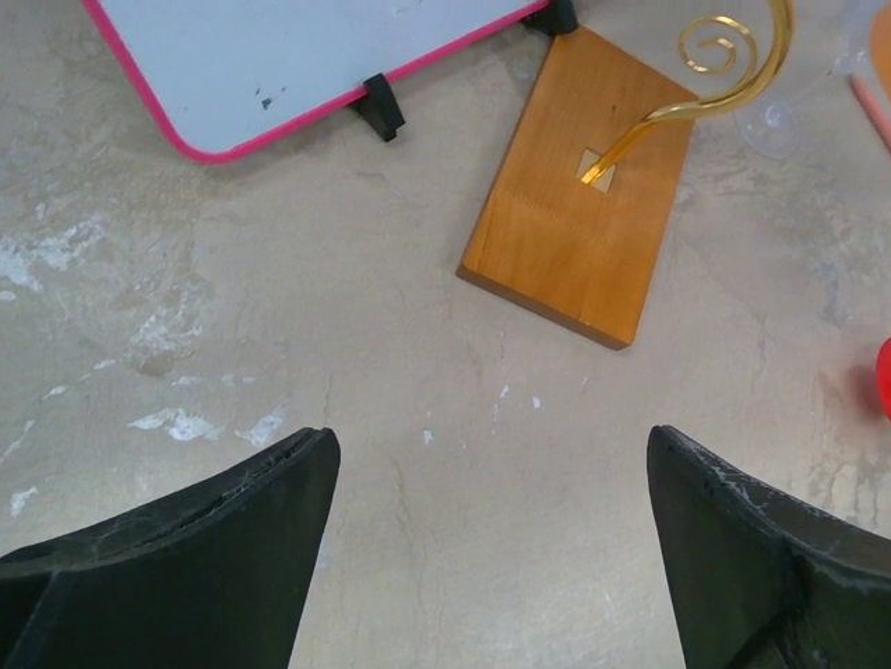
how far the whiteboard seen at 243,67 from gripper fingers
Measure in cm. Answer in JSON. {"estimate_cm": 25.9}
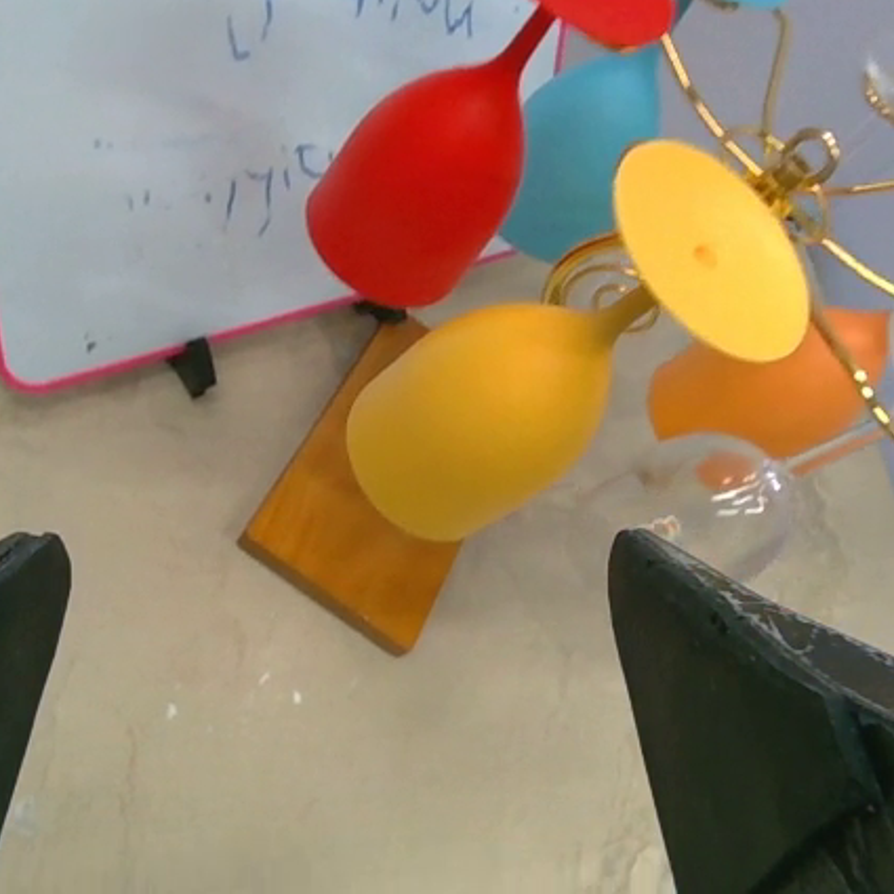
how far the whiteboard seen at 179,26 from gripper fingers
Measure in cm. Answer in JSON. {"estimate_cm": 38.5}
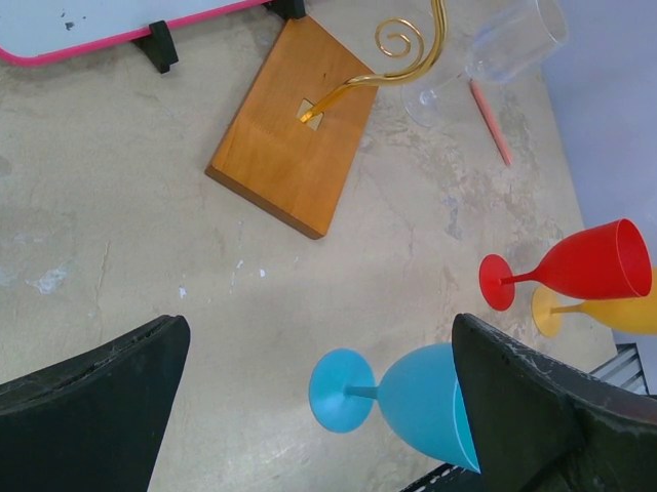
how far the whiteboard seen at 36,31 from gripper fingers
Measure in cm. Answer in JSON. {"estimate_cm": 28.9}
